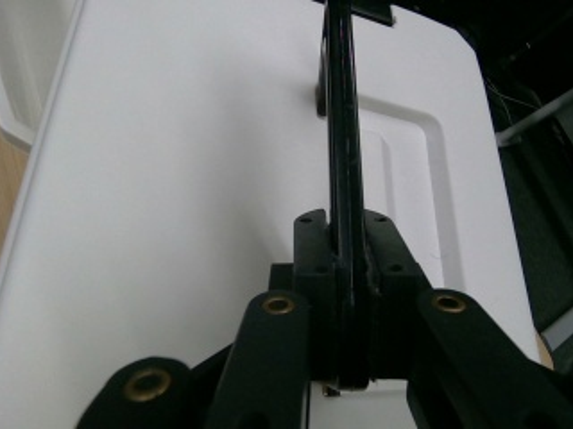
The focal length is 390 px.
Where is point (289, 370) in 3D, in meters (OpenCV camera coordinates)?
(0.000, 0.023, 0.056)

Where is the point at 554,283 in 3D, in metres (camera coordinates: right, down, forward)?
(1.052, 0.271, 1.463)

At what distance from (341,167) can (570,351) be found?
171.3 cm

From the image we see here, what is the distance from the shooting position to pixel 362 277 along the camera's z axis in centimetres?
8.6

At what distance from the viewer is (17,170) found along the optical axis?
0.948 feet

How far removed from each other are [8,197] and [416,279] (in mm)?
302

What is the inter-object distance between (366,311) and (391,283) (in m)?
0.011

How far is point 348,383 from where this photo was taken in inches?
3.26

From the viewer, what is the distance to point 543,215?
5.187 feet

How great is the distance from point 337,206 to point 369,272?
18 millimetres

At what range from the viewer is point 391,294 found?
7.6 centimetres

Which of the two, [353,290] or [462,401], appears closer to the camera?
[462,401]

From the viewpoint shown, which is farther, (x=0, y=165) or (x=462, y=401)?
(x=0, y=165)

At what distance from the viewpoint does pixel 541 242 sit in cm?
151.7

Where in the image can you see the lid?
(179, 199)

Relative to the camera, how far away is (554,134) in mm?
1814

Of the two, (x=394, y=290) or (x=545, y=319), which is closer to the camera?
(x=394, y=290)

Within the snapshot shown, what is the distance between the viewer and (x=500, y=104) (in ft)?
5.550
